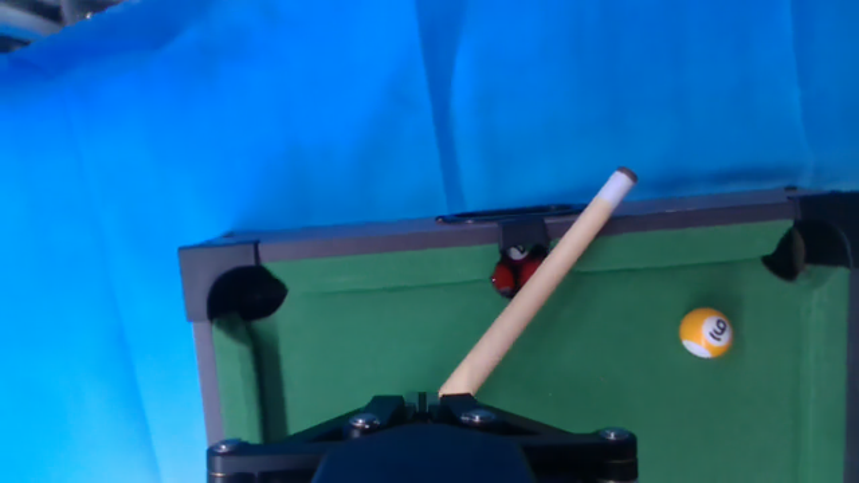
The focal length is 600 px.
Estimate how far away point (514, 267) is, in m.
0.353
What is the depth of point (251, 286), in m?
0.332
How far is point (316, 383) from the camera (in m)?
0.334
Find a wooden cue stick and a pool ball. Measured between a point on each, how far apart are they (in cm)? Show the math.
Wooden cue stick: at (514, 317), depth ≈ 29.0 cm
Pool ball: at (705, 326), depth ≈ 30.9 cm
Gap in the image plane ≈ 9.9 cm
Depth gap = 30.9 - 29.0 = 1.9 cm
Total distance = √(gap in the image plane² + depth gap²) = √(9.9² + 1.9²) = 10.1 cm
